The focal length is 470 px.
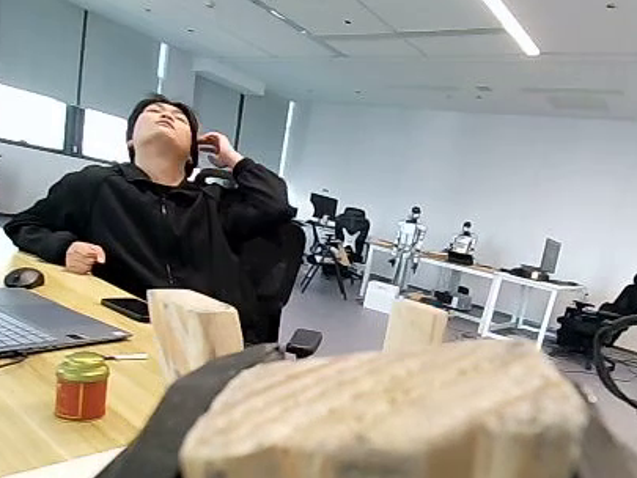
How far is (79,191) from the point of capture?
130.7 centimetres

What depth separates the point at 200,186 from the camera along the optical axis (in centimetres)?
133.6

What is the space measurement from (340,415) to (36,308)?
0.971 metres

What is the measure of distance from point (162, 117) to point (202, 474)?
1.365 m

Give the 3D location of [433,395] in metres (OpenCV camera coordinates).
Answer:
(0.016, 0.021, 0.061)

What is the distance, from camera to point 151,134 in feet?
4.314

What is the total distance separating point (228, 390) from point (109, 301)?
3.374 ft

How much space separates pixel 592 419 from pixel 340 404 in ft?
0.117

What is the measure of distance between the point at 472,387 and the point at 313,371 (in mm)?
24

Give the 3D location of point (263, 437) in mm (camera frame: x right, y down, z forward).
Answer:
(-7, 25, 58)

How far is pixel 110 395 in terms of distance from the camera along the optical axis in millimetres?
622

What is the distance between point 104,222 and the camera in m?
1.262

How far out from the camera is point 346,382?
6.7 centimetres

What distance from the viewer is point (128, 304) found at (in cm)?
101.1

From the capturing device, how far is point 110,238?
125.0 cm

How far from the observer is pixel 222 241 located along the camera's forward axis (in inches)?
50.53

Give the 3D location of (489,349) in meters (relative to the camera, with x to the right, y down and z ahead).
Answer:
(0.027, 0.017, 0.070)

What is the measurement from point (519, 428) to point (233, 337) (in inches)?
6.20
